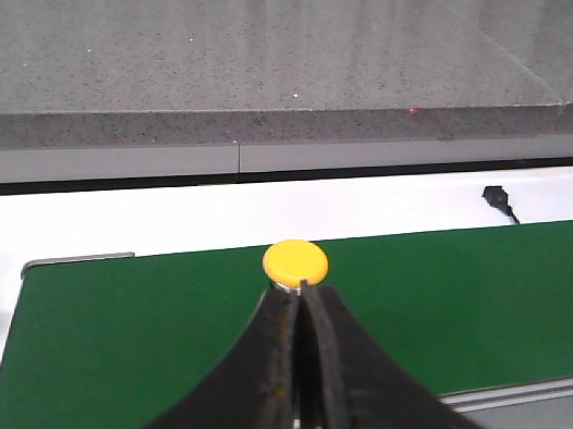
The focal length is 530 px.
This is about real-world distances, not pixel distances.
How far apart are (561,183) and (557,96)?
106 millimetres

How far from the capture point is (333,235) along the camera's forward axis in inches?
21.50

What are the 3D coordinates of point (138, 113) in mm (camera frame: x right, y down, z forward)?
(-145, -99, 528)

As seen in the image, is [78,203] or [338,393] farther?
[78,203]

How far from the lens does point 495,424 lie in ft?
1.186

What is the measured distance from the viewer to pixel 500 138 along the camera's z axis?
24.91 inches

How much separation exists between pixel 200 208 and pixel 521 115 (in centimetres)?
37.2

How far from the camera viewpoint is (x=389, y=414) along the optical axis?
0.227ft

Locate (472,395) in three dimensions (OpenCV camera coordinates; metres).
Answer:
(0.115, 0.112, 0.335)

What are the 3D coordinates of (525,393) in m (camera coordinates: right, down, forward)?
(0.152, 0.114, 0.342)

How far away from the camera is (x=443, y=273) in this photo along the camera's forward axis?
0.414 m

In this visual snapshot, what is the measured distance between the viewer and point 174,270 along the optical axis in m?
0.402

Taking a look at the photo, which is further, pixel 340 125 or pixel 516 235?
pixel 340 125

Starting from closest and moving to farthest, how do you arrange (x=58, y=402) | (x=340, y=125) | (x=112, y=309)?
(x=58, y=402) → (x=112, y=309) → (x=340, y=125)

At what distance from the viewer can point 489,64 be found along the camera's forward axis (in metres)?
0.671

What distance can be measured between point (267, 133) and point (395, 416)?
50.7 cm

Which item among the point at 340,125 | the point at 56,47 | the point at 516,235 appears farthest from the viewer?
the point at 56,47

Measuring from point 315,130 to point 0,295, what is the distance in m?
0.332

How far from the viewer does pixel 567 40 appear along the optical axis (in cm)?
75.6

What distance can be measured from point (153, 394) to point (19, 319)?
11.0cm

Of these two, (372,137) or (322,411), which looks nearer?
(322,411)

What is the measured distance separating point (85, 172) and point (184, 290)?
0.831ft

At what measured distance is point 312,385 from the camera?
0.103 meters
